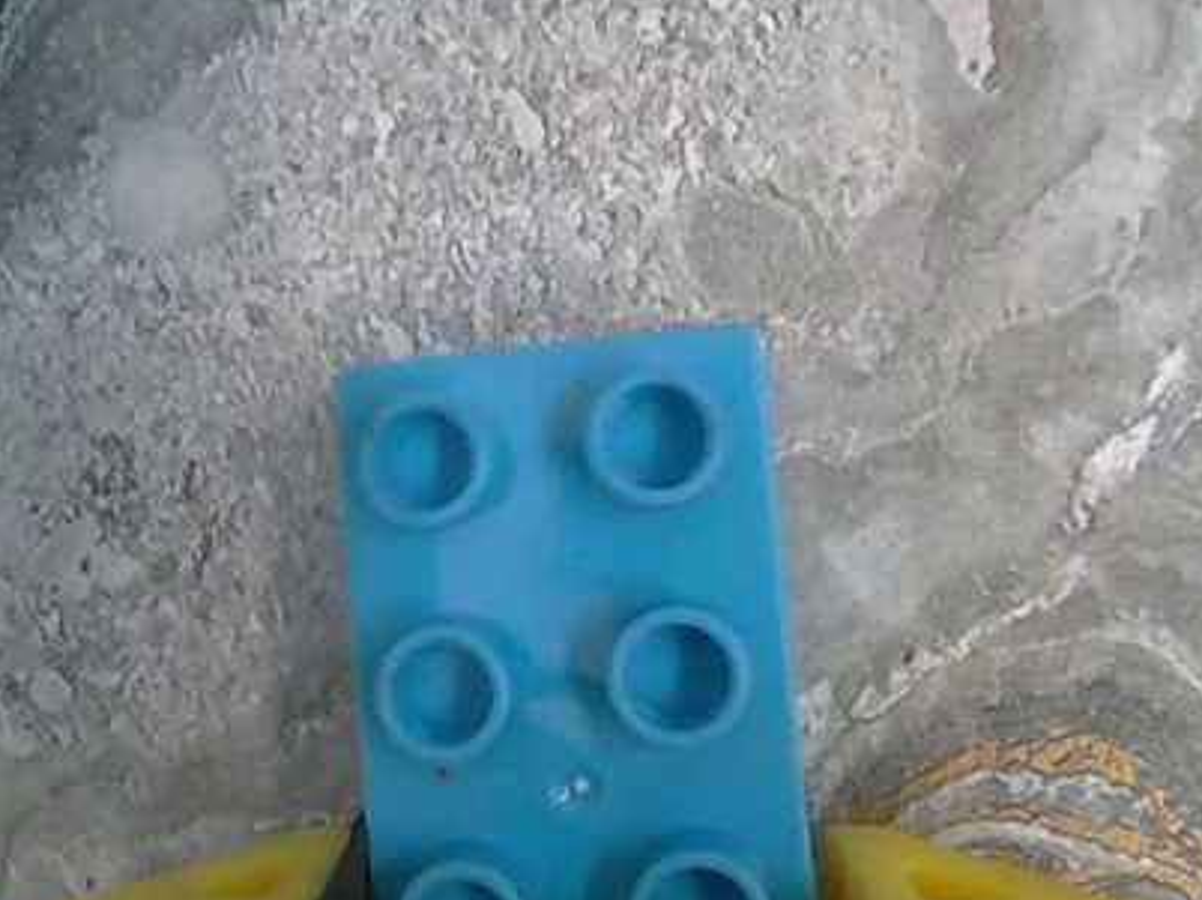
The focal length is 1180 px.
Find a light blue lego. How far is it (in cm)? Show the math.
Position in the image: (587, 817)
Edges: (365, 783), (797, 745)
Apparent size = √((797 − 365)² + (783 − 745)²) = 434 px
Real size ≈ 3.1 cm
Distance from the camera = focal length × real size ÷ apparent size = 1180 × 3.1 ÷ 434 = 8.4 cm
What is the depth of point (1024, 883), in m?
0.078
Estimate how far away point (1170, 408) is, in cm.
9.7
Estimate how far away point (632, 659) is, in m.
0.083
